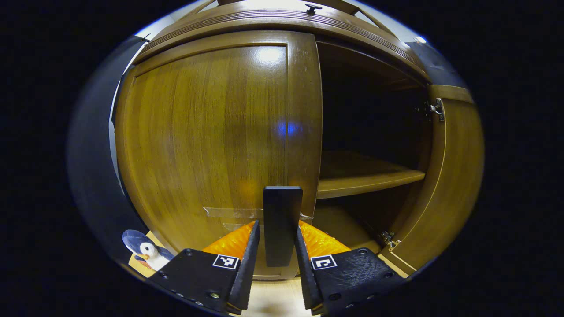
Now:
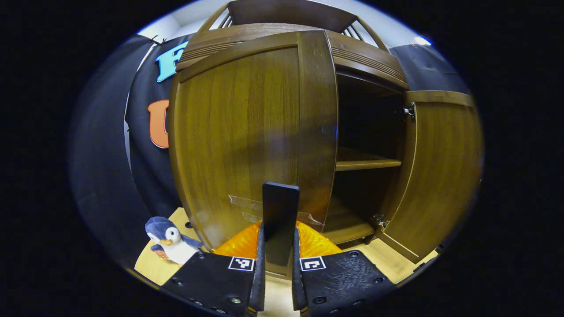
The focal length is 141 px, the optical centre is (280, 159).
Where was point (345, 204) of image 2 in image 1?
[349, 217]
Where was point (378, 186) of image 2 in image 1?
[392, 201]
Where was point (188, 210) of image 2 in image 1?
[154, 228]
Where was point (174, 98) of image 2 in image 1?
[125, 96]
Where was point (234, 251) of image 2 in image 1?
on the gripper
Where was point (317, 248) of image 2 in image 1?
on the gripper
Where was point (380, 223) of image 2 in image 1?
[389, 243]
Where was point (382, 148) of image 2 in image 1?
[400, 154]
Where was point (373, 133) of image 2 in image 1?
[389, 135]
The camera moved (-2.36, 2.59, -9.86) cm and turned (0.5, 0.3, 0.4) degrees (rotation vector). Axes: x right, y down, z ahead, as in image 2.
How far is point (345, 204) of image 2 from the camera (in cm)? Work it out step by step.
In image 1: (349, 217)
Lens distortion: too large to triangulate
Depth by eye ≈ 55.0 cm
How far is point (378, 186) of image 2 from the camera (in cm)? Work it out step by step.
In image 1: (392, 201)
Lens distortion: too large to triangulate
Depth by eye ≈ 36.6 cm
